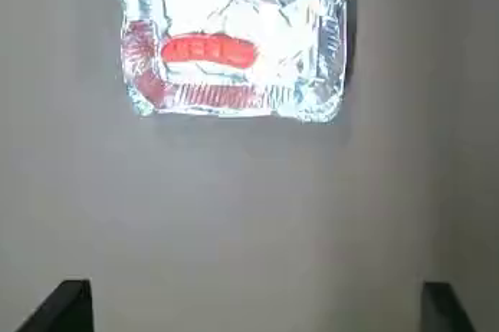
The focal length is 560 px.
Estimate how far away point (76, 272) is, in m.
0.68
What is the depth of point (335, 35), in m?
0.56
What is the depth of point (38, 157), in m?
0.64
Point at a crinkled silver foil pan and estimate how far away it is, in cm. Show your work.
Location: (311, 36)
Edge pixels: (120, 41), (346, 43)
Size in the image = sqrt((346 - 120)^2 + (43 - 41)^2) = 226 px
True size: about 22.7 cm
Distance from the camera = focal length * true size / size in the image = 560 * 22.7 / 226 = 56.2 cm
